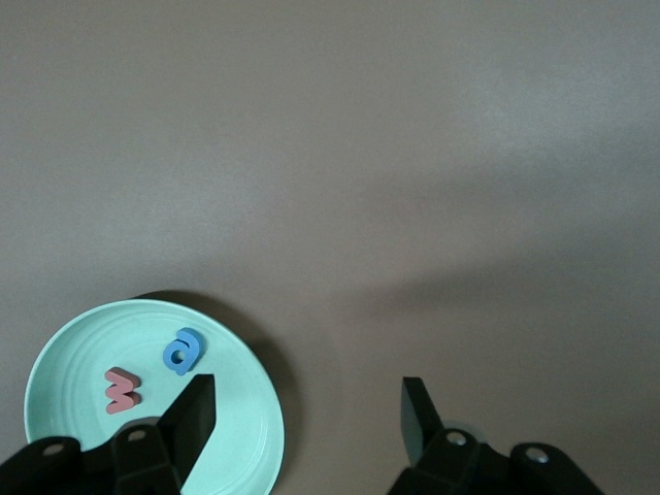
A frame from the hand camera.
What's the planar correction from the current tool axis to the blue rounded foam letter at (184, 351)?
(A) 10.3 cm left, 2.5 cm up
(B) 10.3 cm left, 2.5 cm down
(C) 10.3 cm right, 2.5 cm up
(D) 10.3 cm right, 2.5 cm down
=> (B) 10.3 cm left, 2.5 cm down
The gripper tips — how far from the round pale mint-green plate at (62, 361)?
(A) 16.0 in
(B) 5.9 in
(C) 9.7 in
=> (C) 9.7 in
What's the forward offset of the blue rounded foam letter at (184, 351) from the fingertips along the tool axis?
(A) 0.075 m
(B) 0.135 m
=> (B) 0.135 m
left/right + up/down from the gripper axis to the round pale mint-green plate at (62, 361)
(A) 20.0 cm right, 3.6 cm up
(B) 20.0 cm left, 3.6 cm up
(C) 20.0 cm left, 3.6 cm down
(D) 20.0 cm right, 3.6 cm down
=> (C) 20.0 cm left, 3.6 cm down
